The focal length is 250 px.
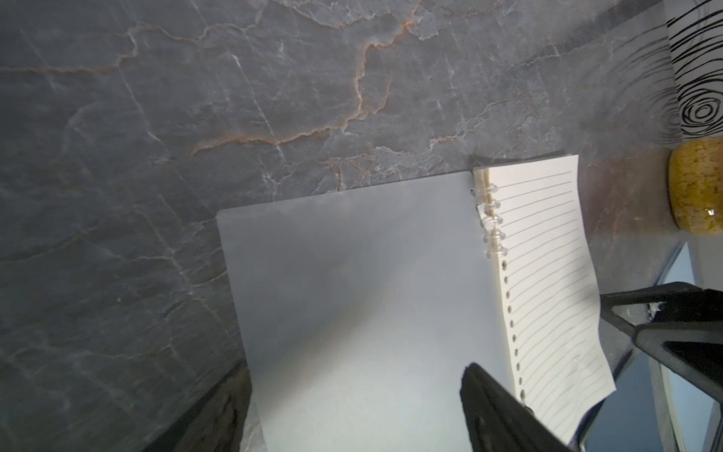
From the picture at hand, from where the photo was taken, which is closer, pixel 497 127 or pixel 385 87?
pixel 385 87

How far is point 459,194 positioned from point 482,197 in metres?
0.021

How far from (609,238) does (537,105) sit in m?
0.169

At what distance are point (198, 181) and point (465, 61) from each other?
7.09 inches

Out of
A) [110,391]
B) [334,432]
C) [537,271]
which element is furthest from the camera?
[537,271]

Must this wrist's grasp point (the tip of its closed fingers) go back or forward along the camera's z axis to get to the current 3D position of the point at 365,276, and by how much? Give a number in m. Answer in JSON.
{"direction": "forward", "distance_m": 0.033}

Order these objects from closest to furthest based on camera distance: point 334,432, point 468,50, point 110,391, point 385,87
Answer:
1. point 110,391
2. point 334,432
3. point 385,87
4. point 468,50

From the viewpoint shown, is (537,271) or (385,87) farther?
(537,271)

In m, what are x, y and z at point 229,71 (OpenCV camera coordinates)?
(-0.053, -0.060, 0.103)

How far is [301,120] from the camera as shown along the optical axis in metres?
0.117

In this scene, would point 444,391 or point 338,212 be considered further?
point 444,391

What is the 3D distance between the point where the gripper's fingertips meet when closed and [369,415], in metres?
0.047

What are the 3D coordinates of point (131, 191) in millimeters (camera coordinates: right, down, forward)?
(-78, -12, 87)

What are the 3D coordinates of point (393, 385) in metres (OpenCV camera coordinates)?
(0.018, 0.077, 0.132)

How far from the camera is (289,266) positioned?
0.362ft

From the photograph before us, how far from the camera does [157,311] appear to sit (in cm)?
8.8

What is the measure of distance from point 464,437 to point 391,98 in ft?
0.634

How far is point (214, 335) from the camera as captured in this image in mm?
96

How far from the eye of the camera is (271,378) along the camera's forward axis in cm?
10.4

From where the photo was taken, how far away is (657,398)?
307 mm

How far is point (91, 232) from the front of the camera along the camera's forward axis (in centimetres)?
8.1

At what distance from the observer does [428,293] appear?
0.481ft

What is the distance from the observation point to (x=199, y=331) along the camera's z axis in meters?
0.094

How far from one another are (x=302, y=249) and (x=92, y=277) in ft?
0.226

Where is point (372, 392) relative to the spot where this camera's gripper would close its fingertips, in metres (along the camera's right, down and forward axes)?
(0.007, 0.026, 0.031)

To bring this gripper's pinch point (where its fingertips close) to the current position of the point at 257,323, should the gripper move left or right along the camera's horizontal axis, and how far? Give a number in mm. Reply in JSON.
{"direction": "left", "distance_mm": 42}

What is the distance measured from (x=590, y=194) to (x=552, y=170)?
78mm
